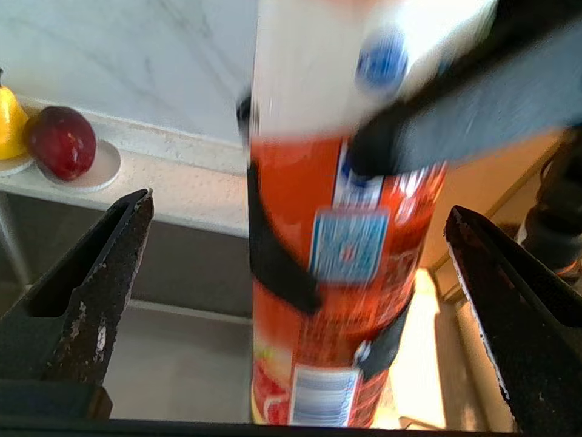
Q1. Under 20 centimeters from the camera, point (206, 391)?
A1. nope

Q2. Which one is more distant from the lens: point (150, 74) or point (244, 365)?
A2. point (244, 365)

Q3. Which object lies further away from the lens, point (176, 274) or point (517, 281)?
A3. point (176, 274)

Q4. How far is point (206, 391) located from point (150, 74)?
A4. about 44.3 centimeters

